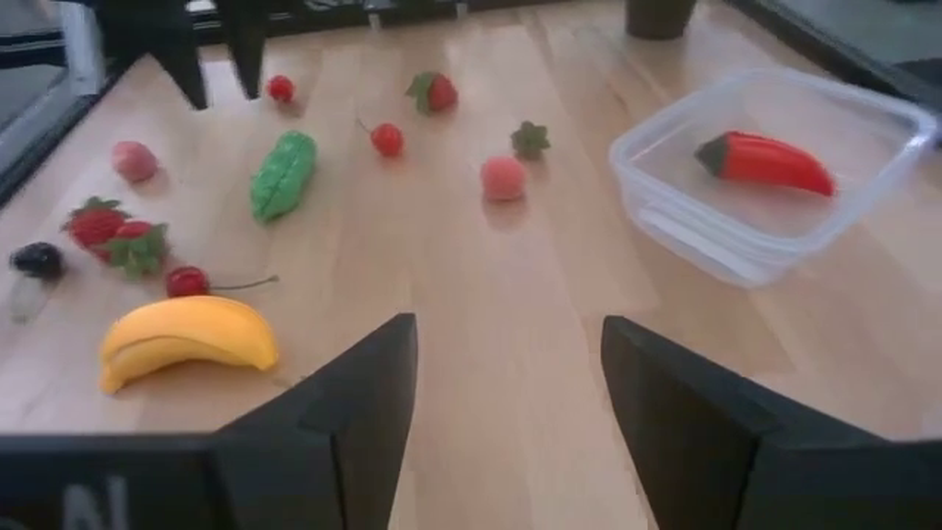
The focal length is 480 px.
Q: If this image were rotated 180 degrees, on which side of the leafy strawberry at column 527, row 140 would the yellow toy banana be, left or right?
A: right
Q: If the red pepper at column 741, row 156 were pushed directly away from the yellow toy banana, would it move to the left or right in the image?
A: right
Q: From the camera's perspective, is 'to the left of the red pepper at column 741, row 156' a wrong description of where the leafy strawberry at column 527, row 140 is?
A: no
Q: Would the leafy strawberry at column 527, row 140 need a longer hook than the yellow toy banana to pull it in to the camera?
A: yes
Q: Applying a synthetic depth-of-field filter focused right near the lens, which would lose less detail, the yellow toy banana or the leafy strawberry at column 527, row 140?
A: the yellow toy banana
